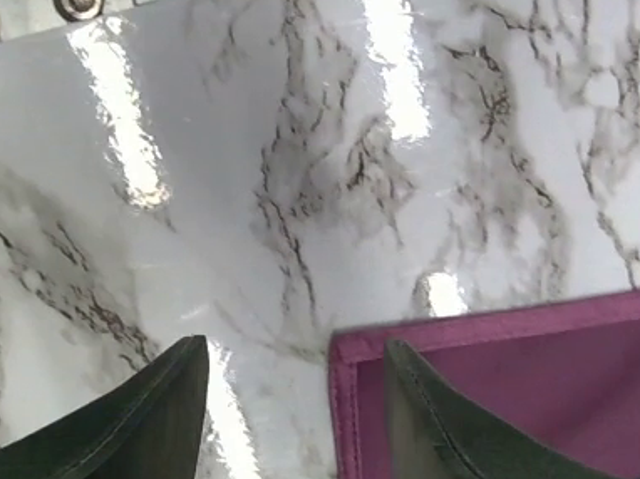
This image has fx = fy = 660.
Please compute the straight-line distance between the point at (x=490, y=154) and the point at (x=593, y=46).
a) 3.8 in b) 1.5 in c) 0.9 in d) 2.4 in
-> b)
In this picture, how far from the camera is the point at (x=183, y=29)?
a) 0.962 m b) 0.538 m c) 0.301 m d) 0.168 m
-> d)
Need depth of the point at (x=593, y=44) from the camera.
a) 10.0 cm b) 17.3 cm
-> b)
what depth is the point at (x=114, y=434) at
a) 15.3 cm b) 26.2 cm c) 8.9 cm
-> c)
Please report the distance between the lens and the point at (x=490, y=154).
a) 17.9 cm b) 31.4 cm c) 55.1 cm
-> a)
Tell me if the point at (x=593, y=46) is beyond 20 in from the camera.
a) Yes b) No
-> b)
